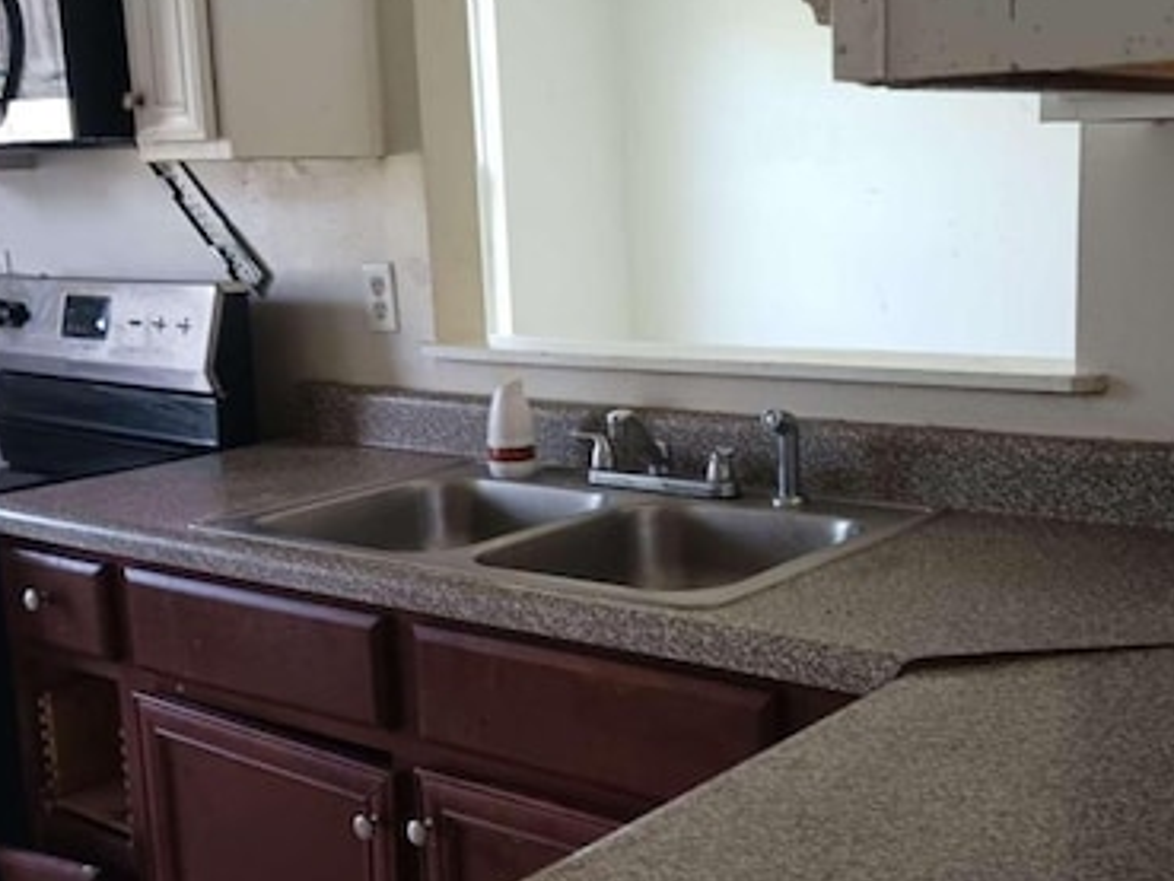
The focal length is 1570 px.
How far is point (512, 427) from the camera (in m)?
2.31
